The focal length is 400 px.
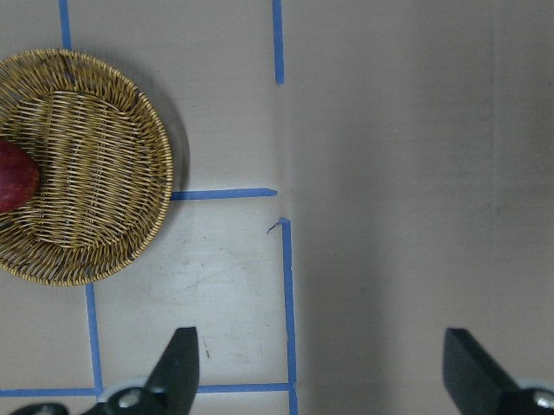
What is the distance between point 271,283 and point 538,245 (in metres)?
0.312

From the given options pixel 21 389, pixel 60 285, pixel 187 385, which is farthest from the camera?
pixel 21 389

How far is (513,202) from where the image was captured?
45.7 cm

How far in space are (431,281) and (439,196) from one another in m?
0.099

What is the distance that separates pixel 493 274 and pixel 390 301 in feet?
0.404

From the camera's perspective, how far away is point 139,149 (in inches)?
17.46

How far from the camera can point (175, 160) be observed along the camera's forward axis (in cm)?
45.5

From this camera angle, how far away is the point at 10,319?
0.474 meters

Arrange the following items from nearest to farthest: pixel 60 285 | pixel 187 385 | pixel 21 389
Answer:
pixel 187 385 < pixel 60 285 < pixel 21 389

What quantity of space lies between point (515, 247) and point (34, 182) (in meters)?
0.541

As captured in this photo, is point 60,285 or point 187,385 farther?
point 60,285

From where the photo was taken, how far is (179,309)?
47.1cm

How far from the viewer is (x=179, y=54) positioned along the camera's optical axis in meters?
0.443

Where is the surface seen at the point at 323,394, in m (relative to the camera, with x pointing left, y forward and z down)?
(-0.051, 0.479, 0.225)

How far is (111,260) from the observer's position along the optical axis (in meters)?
0.442

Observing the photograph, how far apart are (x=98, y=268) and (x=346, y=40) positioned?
1.222ft

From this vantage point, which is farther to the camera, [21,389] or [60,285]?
[21,389]

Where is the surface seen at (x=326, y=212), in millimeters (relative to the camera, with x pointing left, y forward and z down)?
(-53, 459, 6)

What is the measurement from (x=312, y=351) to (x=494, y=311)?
219mm

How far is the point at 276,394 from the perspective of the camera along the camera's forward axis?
1.573 feet

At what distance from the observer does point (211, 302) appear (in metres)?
0.470

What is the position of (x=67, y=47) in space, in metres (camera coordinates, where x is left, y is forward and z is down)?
(0.237, 0.444, -0.177)

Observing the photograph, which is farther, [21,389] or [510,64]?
[21,389]
